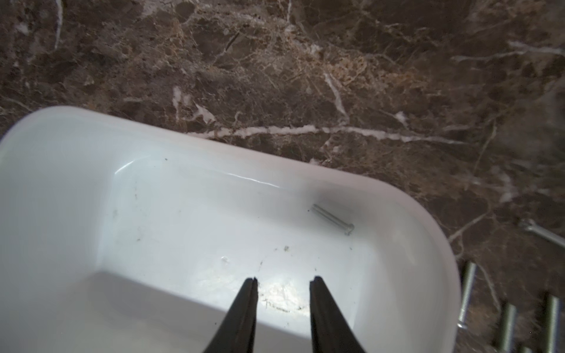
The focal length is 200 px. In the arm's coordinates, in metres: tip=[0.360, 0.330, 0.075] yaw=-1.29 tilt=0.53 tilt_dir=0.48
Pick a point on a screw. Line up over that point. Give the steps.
Screw: at (471, 266)
Spot straight below the gripper: (290, 252)
Gap right in the image ~ 0.129 m
Gap up in the image ~ -0.005 m
Image right, in the arm's axes = (cos(yaw), sin(yaw)) = (cos(-1.29), sin(-1.29)) = (0.277, -0.961)
Image up, in the arm's axes = (-sin(yaw), cos(yaw)) = (0.961, 0.277)
Move = gap right * image right + gap up * image up = 0.129 * (0.277, -0.961) + (-0.005) * (0.961, 0.277) = (0.031, -0.125) m
Target = tip + move = (0.360, 0.330) + (0.031, -0.125) = (0.391, 0.205) m
Length of the move = sqrt(0.031**2 + (-0.125)**2) = 0.129 m
Lined up before the move (within 0.02 m)? 0.129 >= 0.02, so no
